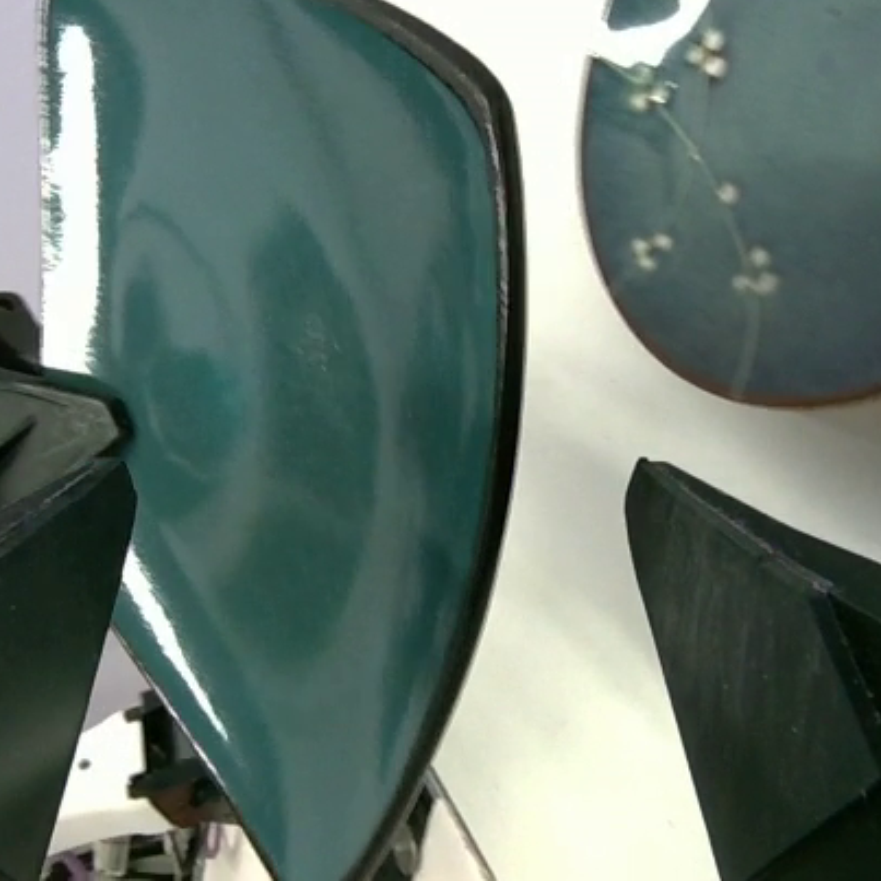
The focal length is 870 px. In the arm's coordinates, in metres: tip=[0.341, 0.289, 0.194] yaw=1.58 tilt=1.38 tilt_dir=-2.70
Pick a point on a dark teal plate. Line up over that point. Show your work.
Dark teal plate: at (296, 379)
Where the gripper would land: (375, 473)
Offset right in the image ~ -0.016 m
Offset up in the image ~ 0.019 m
Image right, in the arm's axes = (cos(yaw), sin(yaw)) = (cos(1.58), sin(1.58)) = (-0.009, 1.000)
Image up, in the arm's axes = (-sin(yaw), cos(yaw)) = (-1.000, -0.009)
Move = offset right * image right + offset up * image up = -0.016 * (-0.009, 1.000) + 0.019 * (-1.000, -0.009) = (-0.019, -0.016) m
New position = tip + move = (0.341, 0.289) + (-0.019, -0.016) = (0.322, 0.273) m
Length of the move = sqrt((-0.019)**2 + (-0.016)**2) = 0.025 m
Lined up before moving (within 0.02 m)? 0.025 >= 0.02, so no
